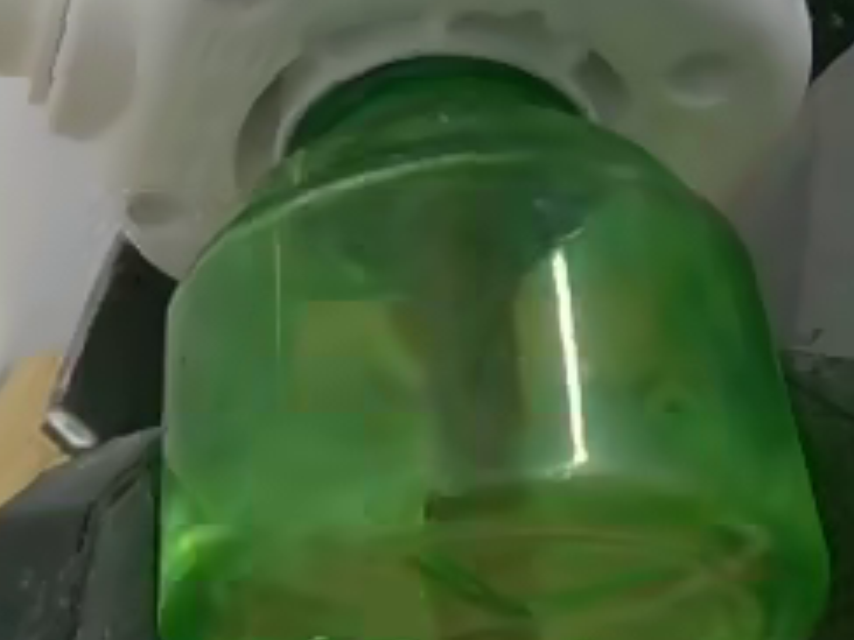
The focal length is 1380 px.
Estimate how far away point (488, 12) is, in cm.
9.6
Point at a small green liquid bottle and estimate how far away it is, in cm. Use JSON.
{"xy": [470, 445], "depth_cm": 7.9}
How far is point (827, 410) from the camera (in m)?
0.089
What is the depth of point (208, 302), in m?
0.092
